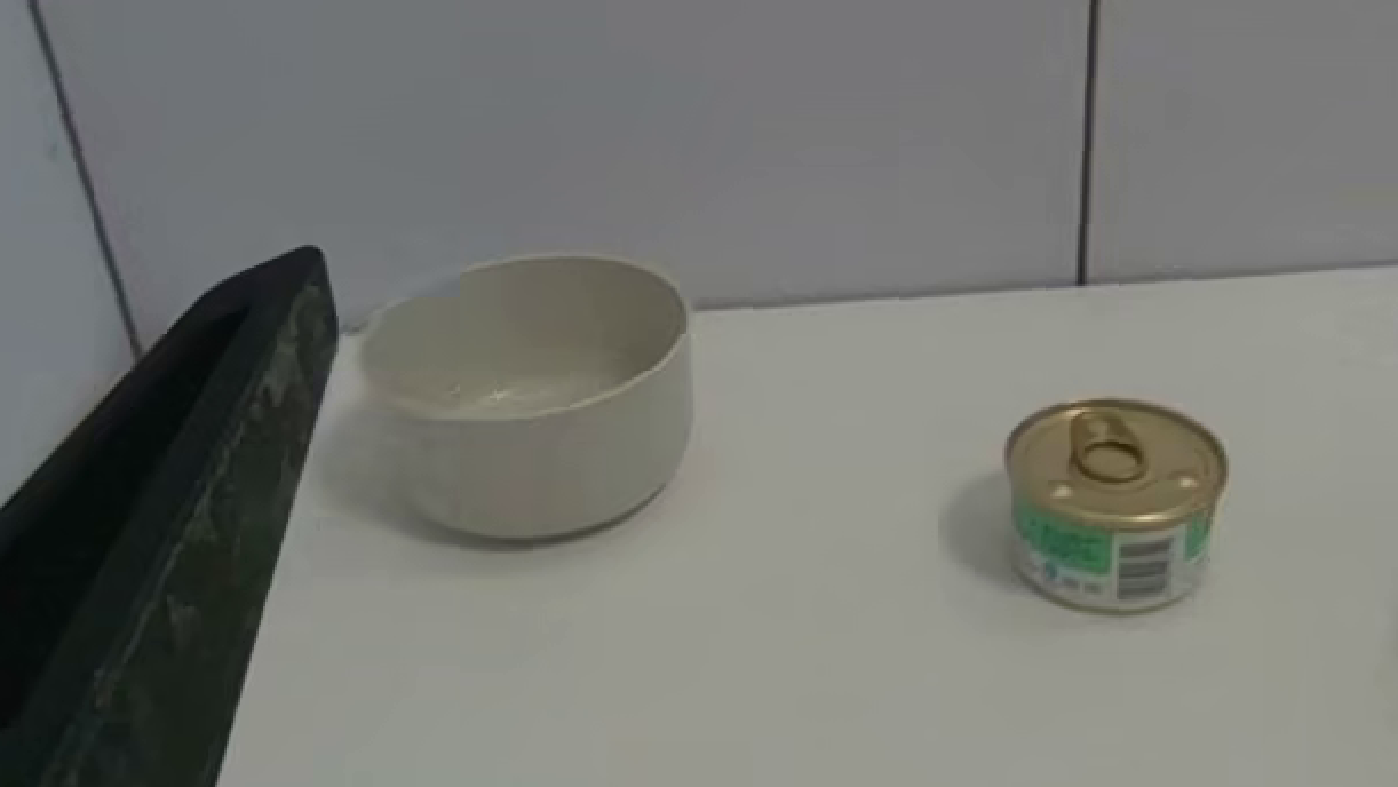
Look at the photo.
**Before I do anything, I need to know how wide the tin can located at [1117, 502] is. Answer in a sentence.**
The physical width of the tin can located at [1117, 502] comes out to 59 millimeters.

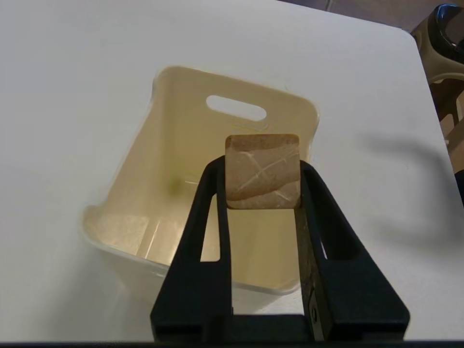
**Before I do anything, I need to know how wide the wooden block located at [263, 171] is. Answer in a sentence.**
The physical width of the wooden block located at [263, 171] comes out to 26 millimeters.

